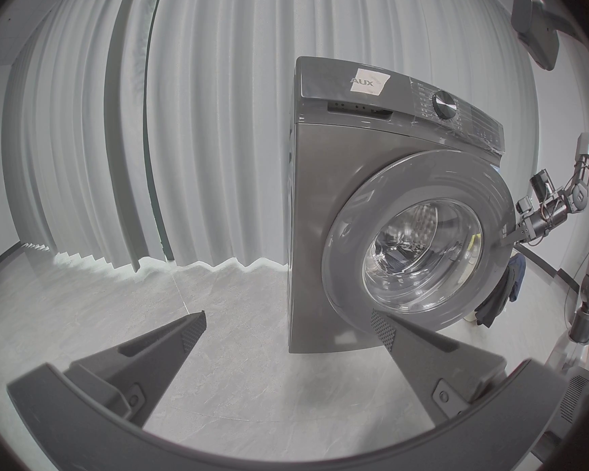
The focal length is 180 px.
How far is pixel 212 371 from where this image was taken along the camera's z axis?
490 millimetres

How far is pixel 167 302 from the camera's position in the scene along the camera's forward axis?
0.730 m

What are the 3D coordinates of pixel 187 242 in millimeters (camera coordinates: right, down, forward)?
(-616, 44, 920)

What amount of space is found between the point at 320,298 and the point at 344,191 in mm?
270

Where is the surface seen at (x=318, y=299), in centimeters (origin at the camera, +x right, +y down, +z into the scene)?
(6.2, 16.4, 43.5)

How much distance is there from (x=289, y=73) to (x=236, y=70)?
0.767 ft

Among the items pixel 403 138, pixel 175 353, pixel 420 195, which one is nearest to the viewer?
pixel 175 353

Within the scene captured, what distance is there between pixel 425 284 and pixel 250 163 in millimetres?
833

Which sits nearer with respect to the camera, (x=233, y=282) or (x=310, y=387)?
(x=310, y=387)

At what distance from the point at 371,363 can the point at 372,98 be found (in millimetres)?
783

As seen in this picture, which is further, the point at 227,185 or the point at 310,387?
the point at 227,185

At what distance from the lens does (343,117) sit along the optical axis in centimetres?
25.4

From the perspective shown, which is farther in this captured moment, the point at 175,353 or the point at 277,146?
the point at 277,146

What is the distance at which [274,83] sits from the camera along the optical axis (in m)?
0.600

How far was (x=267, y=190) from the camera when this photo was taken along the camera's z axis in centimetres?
82.2

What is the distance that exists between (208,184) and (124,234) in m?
0.574

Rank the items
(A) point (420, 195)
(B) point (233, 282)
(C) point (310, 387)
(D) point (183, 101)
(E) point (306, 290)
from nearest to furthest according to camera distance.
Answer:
(A) point (420, 195), (E) point (306, 290), (C) point (310, 387), (D) point (183, 101), (B) point (233, 282)

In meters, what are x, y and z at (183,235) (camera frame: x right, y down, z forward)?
(-0.626, 0.007, 0.892)

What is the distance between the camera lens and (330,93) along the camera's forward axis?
0.228 m

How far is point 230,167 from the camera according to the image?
757 mm

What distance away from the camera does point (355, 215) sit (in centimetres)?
30.3

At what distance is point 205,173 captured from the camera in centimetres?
75.9

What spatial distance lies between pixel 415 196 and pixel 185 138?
0.904 m
